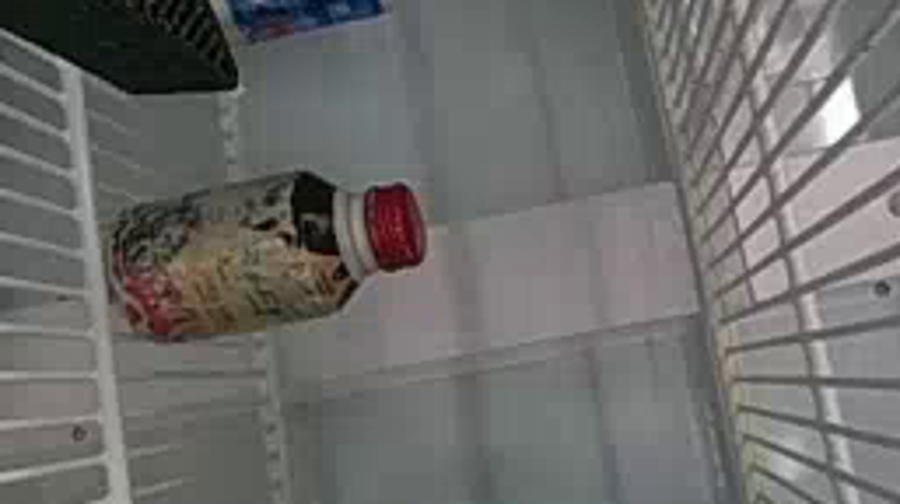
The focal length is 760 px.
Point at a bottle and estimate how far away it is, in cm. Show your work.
Position in the image: (236, 260)
Opposite edges: (112, 283), (421, 221)
Apparent size = √((421 - 112)² + (283 - 221)²) = 315 px
Real size ≈ 13.3 cm
Depth = focal length × real size / apparent size = 760 × 13.3 / 315 = 32.1 cm
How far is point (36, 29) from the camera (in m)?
0.13
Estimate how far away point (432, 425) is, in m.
0.49
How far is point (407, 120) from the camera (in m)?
0.50
